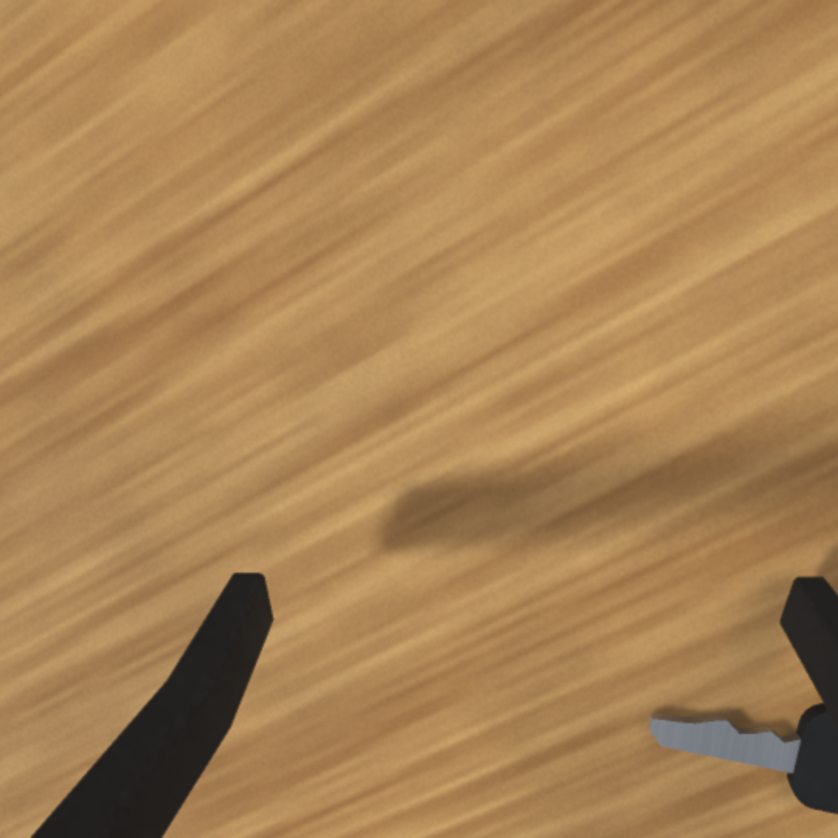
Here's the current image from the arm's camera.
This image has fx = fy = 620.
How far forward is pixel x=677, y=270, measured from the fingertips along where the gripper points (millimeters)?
31 millimeters
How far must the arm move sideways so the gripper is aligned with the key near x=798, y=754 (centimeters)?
right: 5.5 centimeters
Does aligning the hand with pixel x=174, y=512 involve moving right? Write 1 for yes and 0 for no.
0
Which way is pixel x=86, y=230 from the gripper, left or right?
left
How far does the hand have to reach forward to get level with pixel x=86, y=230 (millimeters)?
50 millimeters
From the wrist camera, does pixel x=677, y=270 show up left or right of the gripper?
right
